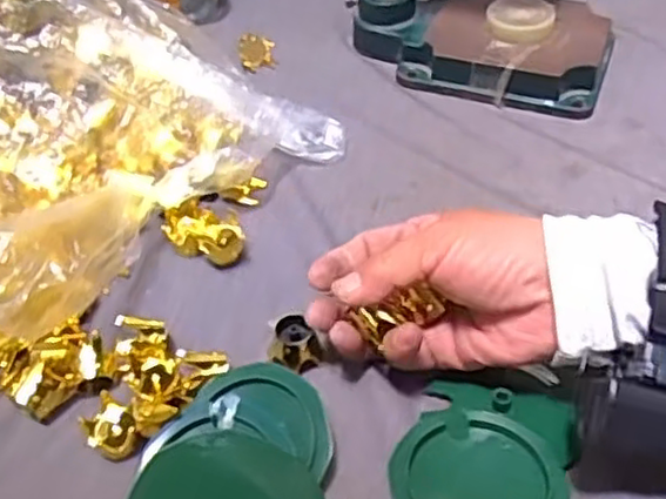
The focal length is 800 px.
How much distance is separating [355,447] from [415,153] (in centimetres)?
23.6

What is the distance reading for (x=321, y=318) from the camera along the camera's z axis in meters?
0.41

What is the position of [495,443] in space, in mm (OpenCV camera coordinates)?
(77, 91, 384)

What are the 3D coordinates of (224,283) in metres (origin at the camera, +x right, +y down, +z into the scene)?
(-0.065, 0.020, 0.485)

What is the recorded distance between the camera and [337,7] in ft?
2.37

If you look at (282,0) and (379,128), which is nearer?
(379,128)

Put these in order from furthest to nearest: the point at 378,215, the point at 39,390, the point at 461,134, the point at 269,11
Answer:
1. the point at 269,11
2. the point at 461,134
3. the point at 378,215
4. the point at 39,390

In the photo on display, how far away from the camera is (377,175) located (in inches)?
21.60

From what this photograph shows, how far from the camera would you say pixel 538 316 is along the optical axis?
37.1 centimetres

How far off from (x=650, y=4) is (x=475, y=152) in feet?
0.94

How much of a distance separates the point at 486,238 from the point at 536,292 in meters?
0.03

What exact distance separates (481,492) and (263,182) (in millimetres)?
266

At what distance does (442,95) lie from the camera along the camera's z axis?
62.0cm

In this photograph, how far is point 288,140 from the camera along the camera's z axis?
1.844 ft

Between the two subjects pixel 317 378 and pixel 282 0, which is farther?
pixel 282 0

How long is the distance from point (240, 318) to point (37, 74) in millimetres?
220

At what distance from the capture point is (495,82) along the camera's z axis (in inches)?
23.62

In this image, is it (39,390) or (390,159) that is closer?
(39,390)

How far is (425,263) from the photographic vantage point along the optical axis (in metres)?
0.37

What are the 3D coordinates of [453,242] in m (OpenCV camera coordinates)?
(0.056, -0.003, 0.375)

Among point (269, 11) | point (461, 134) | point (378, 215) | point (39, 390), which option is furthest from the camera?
point (269, 11)

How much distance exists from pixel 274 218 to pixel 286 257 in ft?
0.13

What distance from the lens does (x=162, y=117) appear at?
54.2cm
